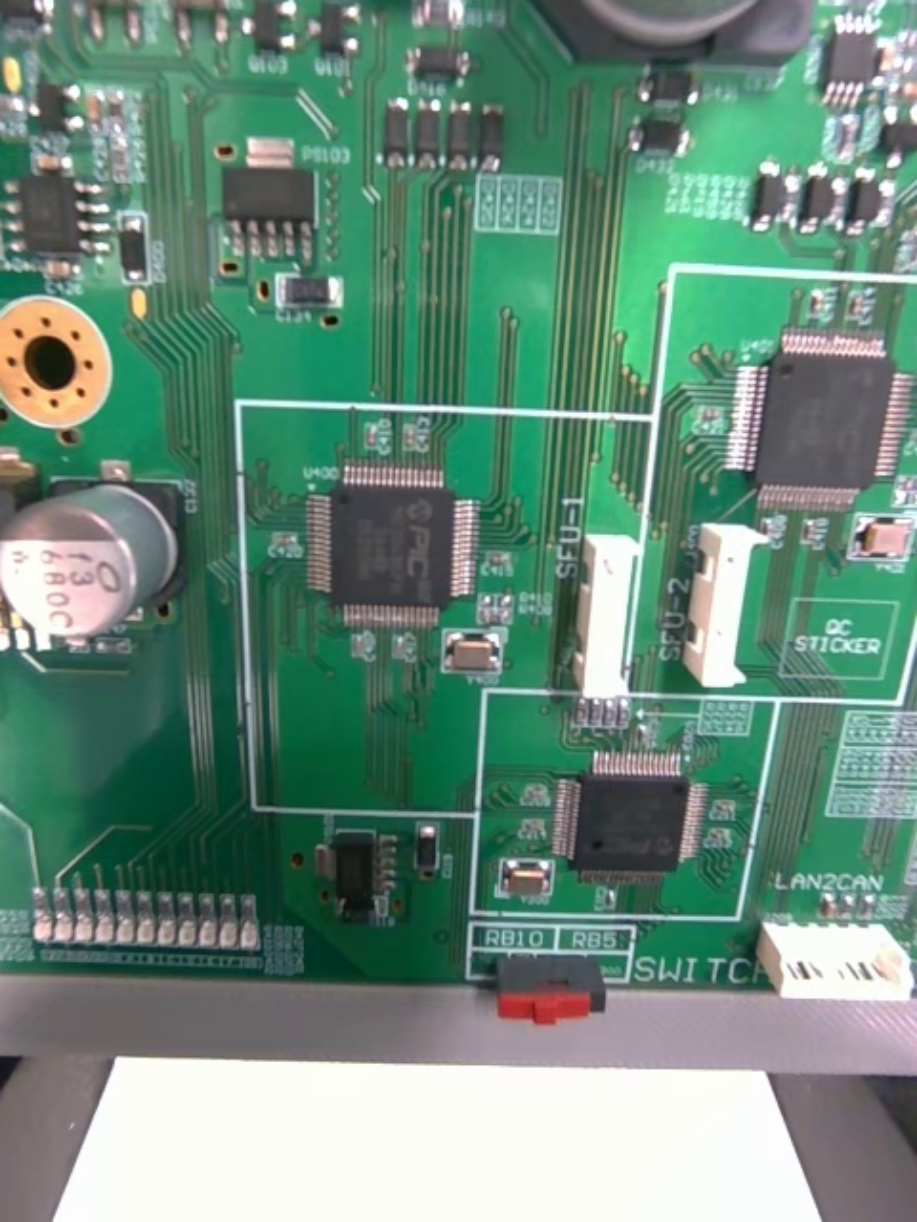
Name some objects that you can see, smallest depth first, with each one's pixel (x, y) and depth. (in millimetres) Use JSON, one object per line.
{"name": "green circuit board", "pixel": [459, 461], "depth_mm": 59}
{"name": "gray plastic frame", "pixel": [39, 1016], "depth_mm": 75}

